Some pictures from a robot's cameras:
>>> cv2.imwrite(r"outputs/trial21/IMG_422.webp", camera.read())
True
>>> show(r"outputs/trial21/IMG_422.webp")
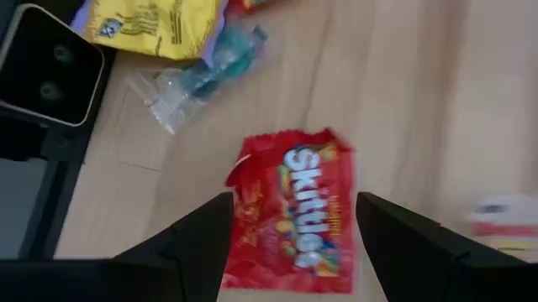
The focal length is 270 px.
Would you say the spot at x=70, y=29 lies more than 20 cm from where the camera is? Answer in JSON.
{"result": false}
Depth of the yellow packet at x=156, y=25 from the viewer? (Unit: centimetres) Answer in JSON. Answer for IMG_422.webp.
{"result_cm": 12.7}
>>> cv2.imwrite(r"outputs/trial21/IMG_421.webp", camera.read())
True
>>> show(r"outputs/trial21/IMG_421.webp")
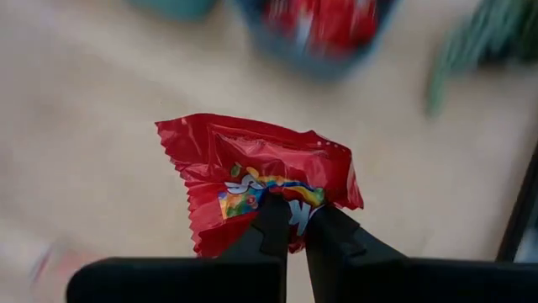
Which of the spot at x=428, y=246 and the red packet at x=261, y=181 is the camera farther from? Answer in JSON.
{"result": "spot at x=428, y=246"}
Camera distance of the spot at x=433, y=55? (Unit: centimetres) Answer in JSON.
{"result_cm": 30.3}
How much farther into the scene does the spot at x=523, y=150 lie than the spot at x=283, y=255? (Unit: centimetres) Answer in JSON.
{"result_cm": 22.3}
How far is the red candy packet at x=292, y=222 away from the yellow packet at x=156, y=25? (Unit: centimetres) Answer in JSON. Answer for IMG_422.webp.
{"result_cm": 11.2}
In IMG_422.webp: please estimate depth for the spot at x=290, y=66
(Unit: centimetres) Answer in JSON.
{"result_cm": 14.4}
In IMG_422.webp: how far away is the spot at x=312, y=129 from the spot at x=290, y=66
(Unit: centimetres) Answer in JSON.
{"result_cm": 3.6}
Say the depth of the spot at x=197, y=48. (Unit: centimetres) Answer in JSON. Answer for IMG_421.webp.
{"result_cm": 30.5}
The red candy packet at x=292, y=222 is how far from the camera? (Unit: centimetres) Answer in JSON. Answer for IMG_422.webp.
{"result_cm": 12.2}
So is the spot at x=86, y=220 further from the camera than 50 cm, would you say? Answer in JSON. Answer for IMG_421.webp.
{"result": false}
